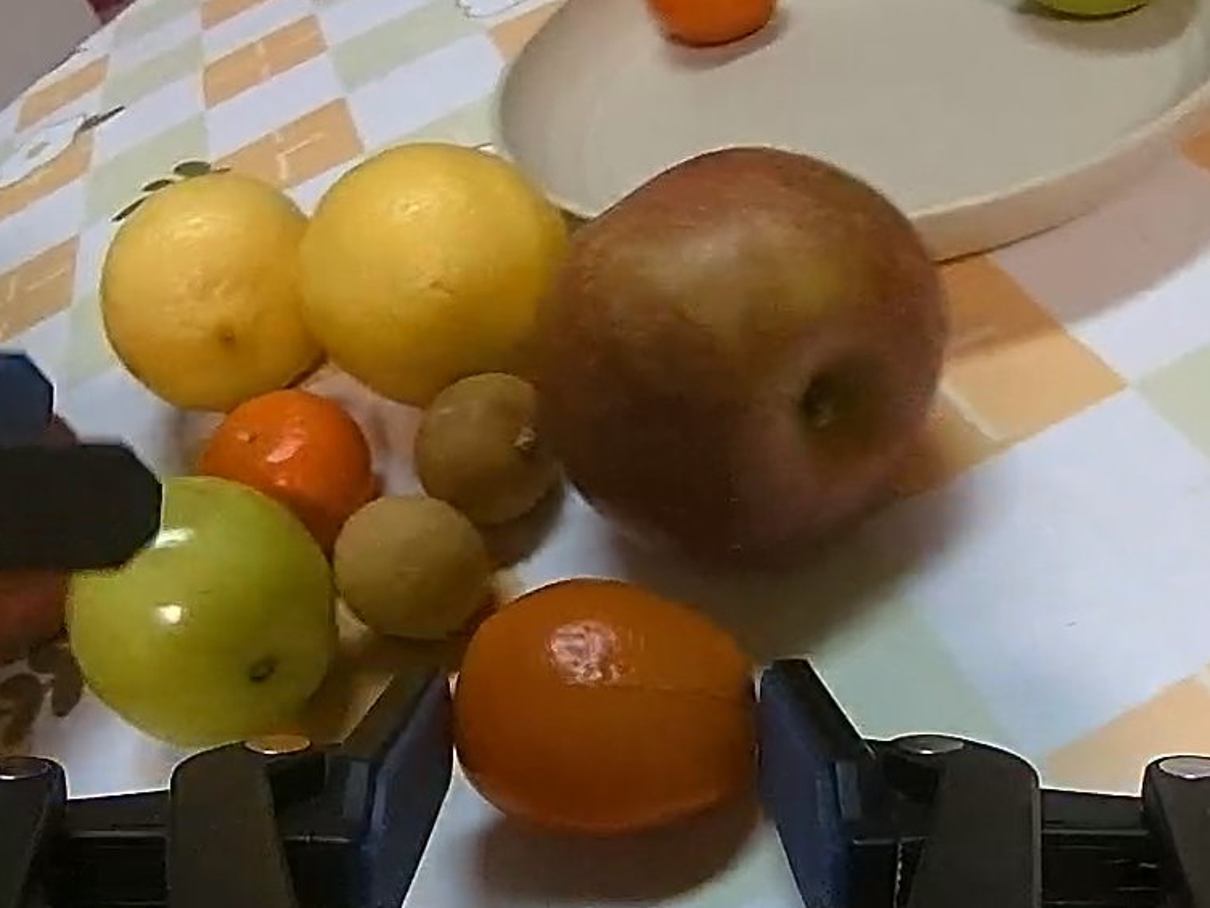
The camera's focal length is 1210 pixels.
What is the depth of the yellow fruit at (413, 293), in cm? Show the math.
Actual span ~ 5.2 cm
Edges: (374, 390), (471, 150)
Span in pixels = sqrt((471 - 374)**2 + (390 - 150)**2) = 259 px
Distance = focal length * actual span / span in pixels = 1210 * 5.2 / 259 = 24.3 cm
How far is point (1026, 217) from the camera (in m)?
0.218
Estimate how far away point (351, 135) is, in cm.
38.4
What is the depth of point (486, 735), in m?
0.139
